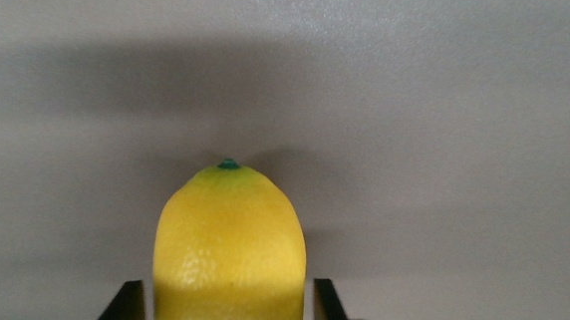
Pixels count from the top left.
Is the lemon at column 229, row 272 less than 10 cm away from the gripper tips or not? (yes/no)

Yes.

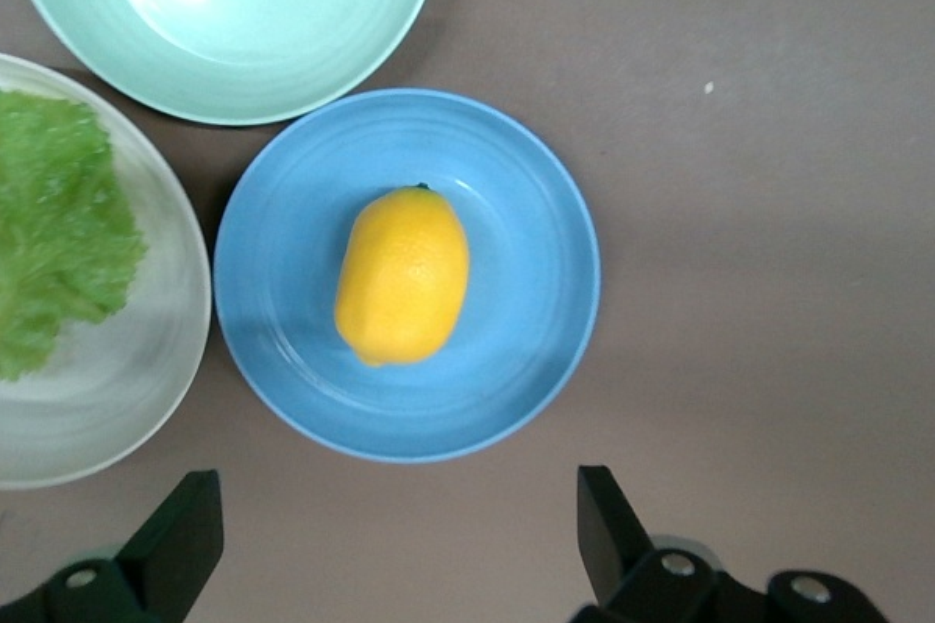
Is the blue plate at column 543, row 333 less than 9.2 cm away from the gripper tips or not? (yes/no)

No.

